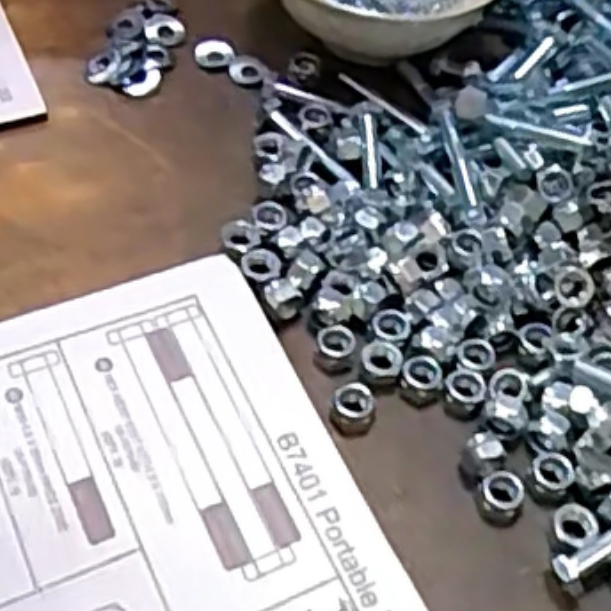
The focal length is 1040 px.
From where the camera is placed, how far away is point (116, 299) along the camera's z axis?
18.32 inches

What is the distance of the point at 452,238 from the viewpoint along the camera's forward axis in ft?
1.619

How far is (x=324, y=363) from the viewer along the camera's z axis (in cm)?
46.6

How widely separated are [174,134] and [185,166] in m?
0.028

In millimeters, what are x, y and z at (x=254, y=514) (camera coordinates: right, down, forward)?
(-19, 80, 408)

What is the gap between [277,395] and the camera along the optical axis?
446mm

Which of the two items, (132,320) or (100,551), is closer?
(100,551)

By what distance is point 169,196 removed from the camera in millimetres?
530

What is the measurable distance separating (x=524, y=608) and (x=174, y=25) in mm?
381

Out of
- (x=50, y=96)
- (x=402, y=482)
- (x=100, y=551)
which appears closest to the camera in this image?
(x=100, y=551)

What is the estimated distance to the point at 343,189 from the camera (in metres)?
0.516

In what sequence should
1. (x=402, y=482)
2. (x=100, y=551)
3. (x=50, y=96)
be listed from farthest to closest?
1. (x=50, y=96)
2. (x=402, y=482)
3. (x=100, y=551)

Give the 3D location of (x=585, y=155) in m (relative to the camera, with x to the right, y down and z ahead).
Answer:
(0.140, -0.075, 0.508)

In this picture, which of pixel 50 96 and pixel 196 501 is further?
pixel 50 96

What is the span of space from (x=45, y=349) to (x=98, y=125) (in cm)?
15.9

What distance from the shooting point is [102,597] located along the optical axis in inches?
15.09

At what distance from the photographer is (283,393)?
1.469 feet

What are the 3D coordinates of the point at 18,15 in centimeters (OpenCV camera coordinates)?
(-16.2, -16.6, 59.9)

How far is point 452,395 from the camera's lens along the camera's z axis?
0.456m

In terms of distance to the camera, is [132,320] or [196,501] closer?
[196,501]

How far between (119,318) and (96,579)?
11.7cm

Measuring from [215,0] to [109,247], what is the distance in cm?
20.2

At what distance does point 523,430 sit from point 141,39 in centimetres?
31.6
